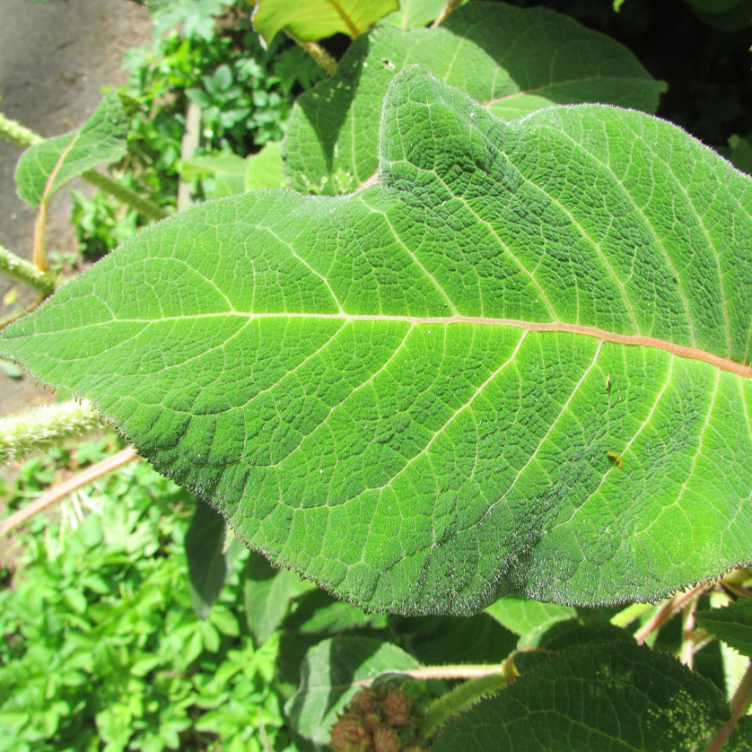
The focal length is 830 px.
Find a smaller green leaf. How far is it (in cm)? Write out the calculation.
Location: (338, 680)
Edge pixels: (290, 721), (389, 642)
Span in the image = √((389 − 290)² + (721 − 642)²) = 127 px
Real span ≈ 4.3 cm
Distance = focal length × real span / span in the image = 830 × 4.3 / 127 = 28.1 cm
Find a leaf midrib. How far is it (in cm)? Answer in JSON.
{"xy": [486, 320], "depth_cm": 16.9}
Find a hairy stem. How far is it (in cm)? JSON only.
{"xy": [32, 137], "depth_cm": 29.3}
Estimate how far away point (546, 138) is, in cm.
17.3
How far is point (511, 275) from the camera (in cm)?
17.1
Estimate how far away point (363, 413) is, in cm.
15.9
